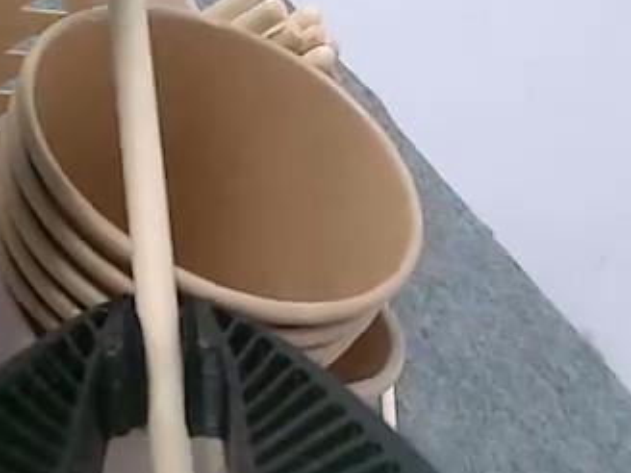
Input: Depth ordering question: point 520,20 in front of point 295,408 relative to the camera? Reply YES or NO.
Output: NO
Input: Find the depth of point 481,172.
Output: around 64.7cm
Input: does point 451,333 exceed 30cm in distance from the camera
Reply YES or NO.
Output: YES
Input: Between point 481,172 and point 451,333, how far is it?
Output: around 14.4cm
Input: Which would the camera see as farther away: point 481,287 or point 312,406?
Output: point 481,287
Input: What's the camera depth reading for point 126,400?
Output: around 11.9cm
